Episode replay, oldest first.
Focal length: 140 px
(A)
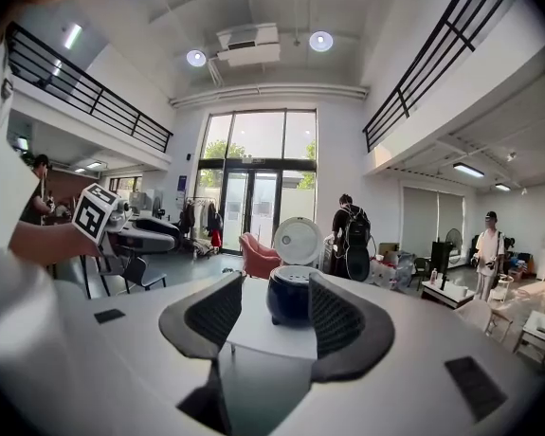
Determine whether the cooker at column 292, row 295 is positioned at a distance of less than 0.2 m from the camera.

nope

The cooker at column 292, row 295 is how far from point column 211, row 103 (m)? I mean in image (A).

5.62 m

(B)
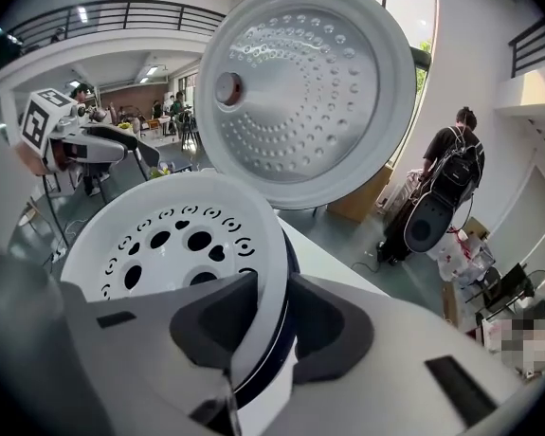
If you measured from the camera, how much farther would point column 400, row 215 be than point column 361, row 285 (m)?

1.04 m

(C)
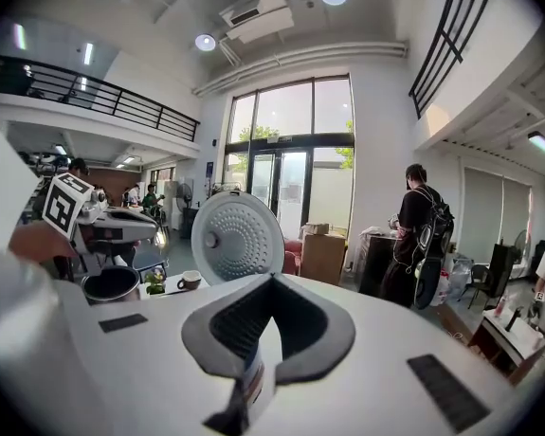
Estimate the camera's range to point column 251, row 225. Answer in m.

0.32 m

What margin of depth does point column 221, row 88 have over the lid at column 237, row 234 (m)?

3.08 m

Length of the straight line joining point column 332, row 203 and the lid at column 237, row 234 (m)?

2.90 m

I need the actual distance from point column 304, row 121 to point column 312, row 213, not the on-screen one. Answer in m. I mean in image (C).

2.20 m

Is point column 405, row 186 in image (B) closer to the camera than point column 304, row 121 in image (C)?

yep

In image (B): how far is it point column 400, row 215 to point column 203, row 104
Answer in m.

2.03 m

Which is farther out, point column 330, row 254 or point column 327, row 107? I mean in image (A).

point column 327, row 107

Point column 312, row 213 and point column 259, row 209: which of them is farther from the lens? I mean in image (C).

point column 312, row 213

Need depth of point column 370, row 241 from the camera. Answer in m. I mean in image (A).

3.05 m

